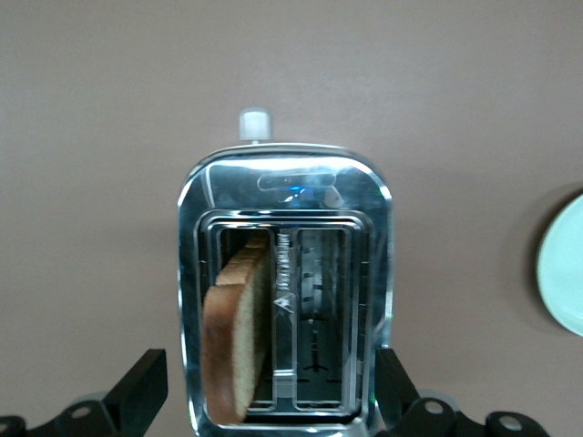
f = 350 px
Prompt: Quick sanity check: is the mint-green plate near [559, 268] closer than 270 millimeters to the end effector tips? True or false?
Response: false

